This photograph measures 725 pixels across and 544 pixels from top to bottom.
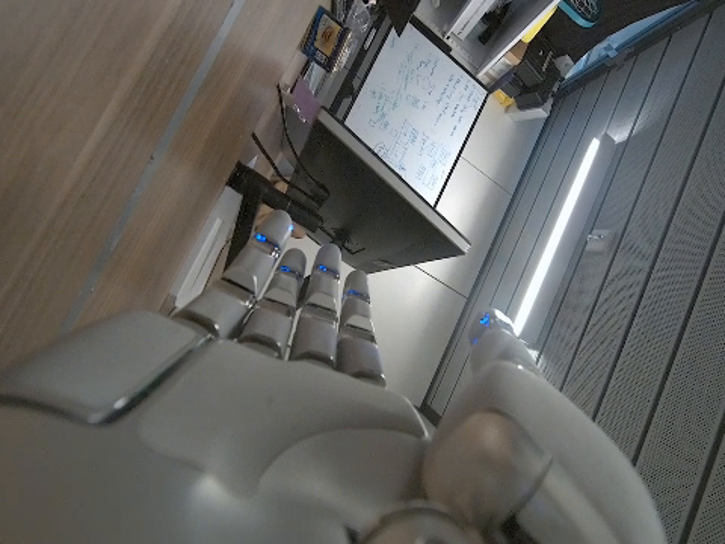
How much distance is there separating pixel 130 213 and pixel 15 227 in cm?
11.5

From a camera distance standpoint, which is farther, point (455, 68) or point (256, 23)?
point (455, 68)

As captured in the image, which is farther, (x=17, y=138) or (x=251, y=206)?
(x=251, y=206)

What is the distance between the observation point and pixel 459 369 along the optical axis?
2.31m

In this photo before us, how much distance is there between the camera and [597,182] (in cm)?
193.3

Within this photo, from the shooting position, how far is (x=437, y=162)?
2.18 meters

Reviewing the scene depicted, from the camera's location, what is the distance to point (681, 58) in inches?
71.95

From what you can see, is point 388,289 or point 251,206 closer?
point 251,206

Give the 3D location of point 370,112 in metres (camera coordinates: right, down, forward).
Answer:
(0.059, -0.902, 2.074)

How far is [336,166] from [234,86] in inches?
11.15

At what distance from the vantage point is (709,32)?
1741 millimetres

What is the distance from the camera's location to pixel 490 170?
103.96 inches

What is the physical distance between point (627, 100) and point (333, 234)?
229.3 cm

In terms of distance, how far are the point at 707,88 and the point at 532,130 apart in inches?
46.39

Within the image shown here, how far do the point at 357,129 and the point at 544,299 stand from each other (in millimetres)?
1446

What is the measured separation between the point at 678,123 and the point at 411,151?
140.8cm

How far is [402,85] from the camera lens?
2100 millimetres

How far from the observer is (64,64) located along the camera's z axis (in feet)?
0.56

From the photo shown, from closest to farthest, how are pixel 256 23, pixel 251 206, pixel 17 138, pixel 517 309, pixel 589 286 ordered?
pixel 17 138 → pixel 256 23 → pixel 251 206 → pixel 589 286 → pixel 517 309

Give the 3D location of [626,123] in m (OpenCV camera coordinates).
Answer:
(1.625, -0.844, 1.988)

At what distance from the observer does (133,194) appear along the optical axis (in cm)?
28.9

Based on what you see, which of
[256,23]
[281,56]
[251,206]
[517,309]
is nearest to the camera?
[256,23]

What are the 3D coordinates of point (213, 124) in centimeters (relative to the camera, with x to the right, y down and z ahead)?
(-16.4, -15.1, 38.6)
